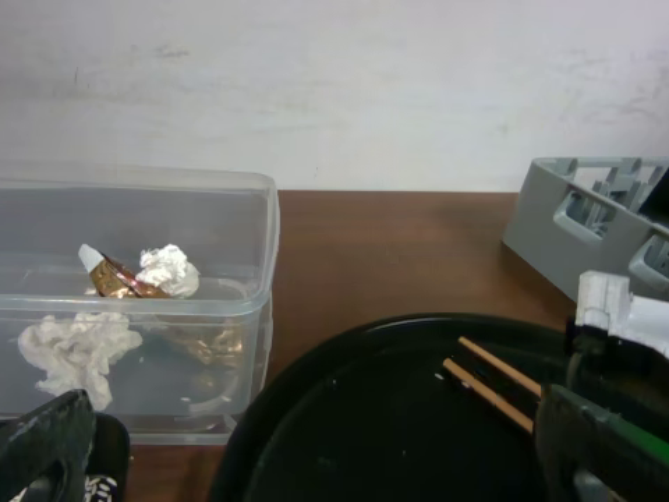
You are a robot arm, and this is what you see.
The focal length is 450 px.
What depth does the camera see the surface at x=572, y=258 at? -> 456 mm
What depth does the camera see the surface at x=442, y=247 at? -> 532 mm
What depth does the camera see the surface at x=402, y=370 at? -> 342 mm
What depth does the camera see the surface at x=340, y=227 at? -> 549 mm
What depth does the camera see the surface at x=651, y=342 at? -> 216 mm
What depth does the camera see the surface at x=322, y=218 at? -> 567 mm
